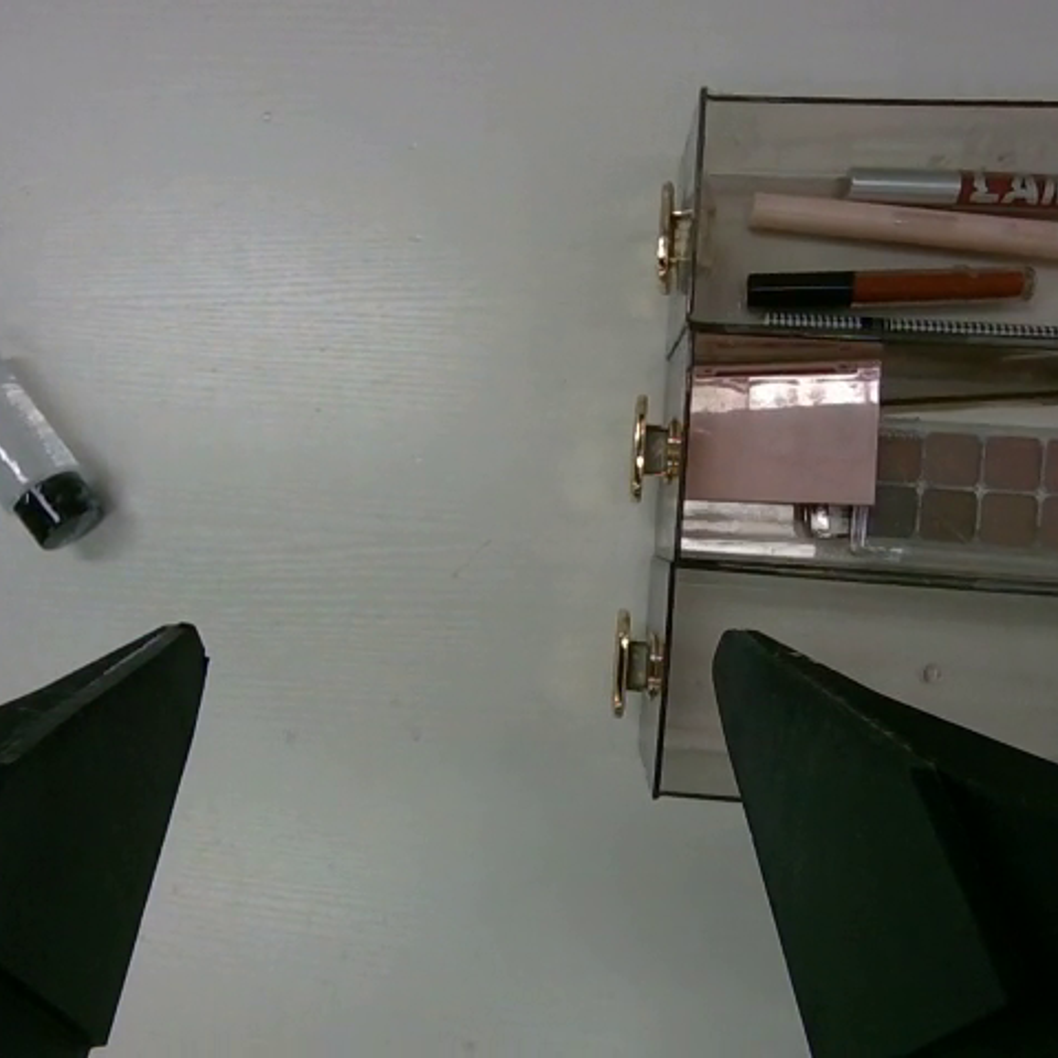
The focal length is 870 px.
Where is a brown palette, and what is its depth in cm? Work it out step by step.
Position in the image: (957, 486)
Endpoints: (1014, 546), (1020, 434)
Size in the image = sqrt((1020 - 1014)^2 + (546 - 434)^2) = 112 px
True size ≈ 4.1 cm
Distance = focal length * true size / size in the image = 870 * 4.1 / 112 = 31.8 cm
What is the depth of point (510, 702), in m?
0.356
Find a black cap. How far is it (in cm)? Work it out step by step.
Position in the image: (56, 508)
Endpoints: (32, 531), (89, 486)
Size in the image = sqrt((89 - 32)^2 + (531 - 486)^2) = 73 px
True size ≈ 2.9 cm
Distance = focal length * true size / size in the image = 870 * 2.9 / 73 = 34.6 cm
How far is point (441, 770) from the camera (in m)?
0.359
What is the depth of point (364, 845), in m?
0.363
